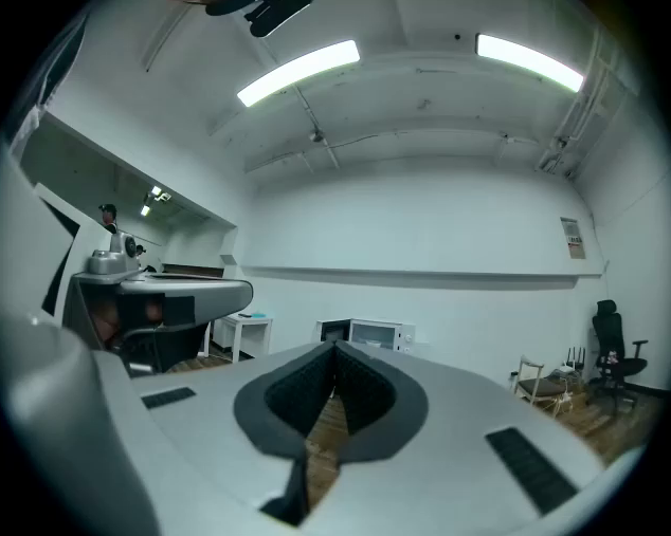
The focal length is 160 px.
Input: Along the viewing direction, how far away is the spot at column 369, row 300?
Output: roughly 169.5 cm
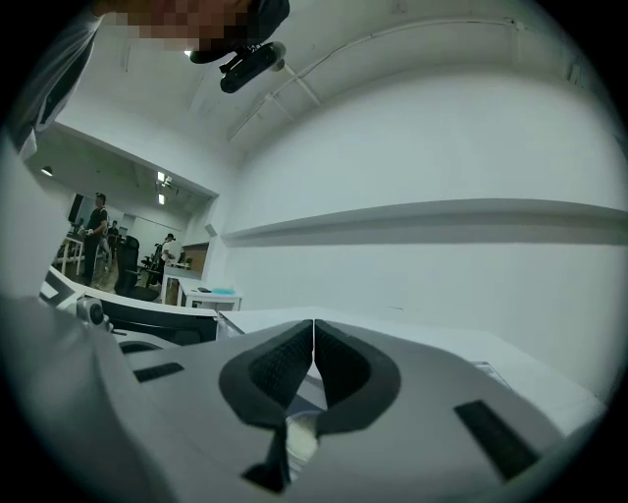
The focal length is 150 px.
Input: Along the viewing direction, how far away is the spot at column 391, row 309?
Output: roughly 66.4 cm
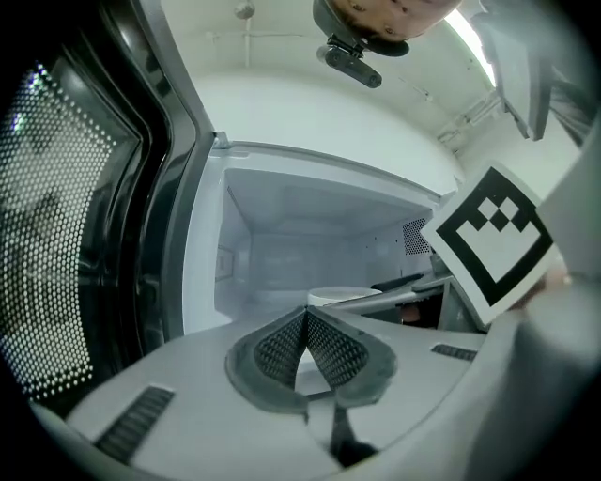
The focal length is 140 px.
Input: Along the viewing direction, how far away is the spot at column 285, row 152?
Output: roughly 12.6 cm
